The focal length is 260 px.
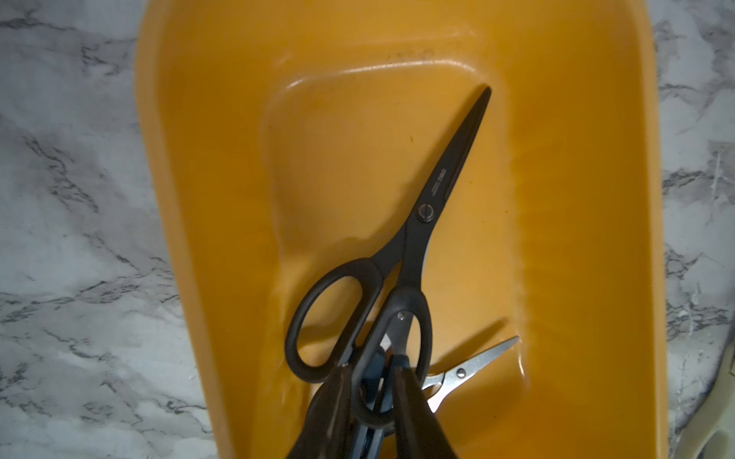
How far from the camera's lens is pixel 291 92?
0.430 feet

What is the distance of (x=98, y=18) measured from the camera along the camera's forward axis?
0.400ft

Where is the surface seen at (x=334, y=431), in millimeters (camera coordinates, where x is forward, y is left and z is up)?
(66, 9, -47)

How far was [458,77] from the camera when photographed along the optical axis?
139mm

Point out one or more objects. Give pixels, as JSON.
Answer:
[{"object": "box", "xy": [207, 199]}]

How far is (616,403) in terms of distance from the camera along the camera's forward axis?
11.6 cm

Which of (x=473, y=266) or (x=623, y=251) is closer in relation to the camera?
(x=623, y=251)

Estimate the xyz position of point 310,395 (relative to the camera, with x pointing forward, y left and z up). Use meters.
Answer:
(0.147, 0.035, -0.087)

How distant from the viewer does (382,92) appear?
0.14 metres

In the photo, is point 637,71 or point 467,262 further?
point 467,262

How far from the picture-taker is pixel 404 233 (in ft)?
0.45

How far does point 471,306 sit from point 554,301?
42 mm

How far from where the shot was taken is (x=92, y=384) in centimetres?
13.6

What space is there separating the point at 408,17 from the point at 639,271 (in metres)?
0.14

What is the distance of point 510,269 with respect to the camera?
15.5 cm

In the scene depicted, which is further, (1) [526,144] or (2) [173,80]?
(1) [526,144]

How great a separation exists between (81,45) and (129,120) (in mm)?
36

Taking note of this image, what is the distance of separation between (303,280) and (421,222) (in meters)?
0.07
